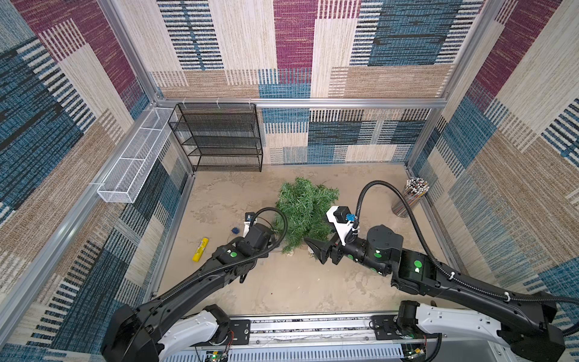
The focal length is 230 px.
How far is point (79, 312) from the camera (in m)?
0.610
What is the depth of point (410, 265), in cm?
49.0
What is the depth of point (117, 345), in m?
0.424
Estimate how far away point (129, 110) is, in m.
0.816
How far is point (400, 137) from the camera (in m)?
1.146
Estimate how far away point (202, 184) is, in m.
1.161
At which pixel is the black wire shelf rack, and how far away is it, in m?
(213, 137), 1.131 m
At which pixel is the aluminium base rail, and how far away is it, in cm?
(267, 339), 73.9 cm
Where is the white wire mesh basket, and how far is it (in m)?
(122, 185), 0.709 m
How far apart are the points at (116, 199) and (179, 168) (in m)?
0.521
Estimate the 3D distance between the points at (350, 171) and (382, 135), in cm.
23.7
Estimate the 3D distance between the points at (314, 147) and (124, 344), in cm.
101.3
